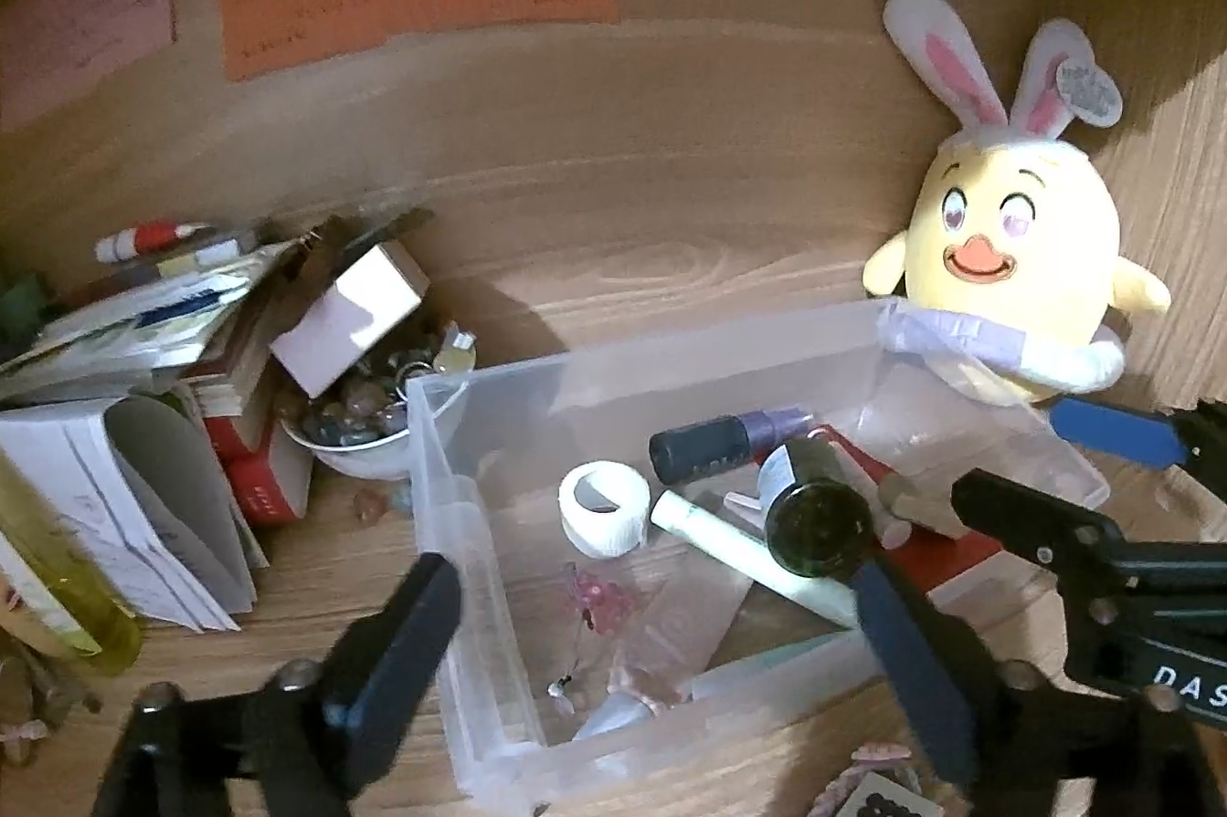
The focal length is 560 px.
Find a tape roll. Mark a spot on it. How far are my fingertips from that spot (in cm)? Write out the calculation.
Where the fingertips would meet: pixel (657, 555), depth: about 13.1 cm
Tape roll: pixel (601, 497), depth: about 24.7 cm
Ahead = object depth - fingertip depth = 24.7 - 13.1 = 11.6 cm
Right of the fingertips: about -2.5 cm
Down from the fingertips: about 0.4 cm
Total distance = sqrt(ahead^2 + right^2 + down^2) = sqrt(11.6^2 + (-2.5)^2 + 0.4^2) = 11.9 cm
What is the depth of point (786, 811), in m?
0.16
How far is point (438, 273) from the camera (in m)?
0.30
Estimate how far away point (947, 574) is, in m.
0.20
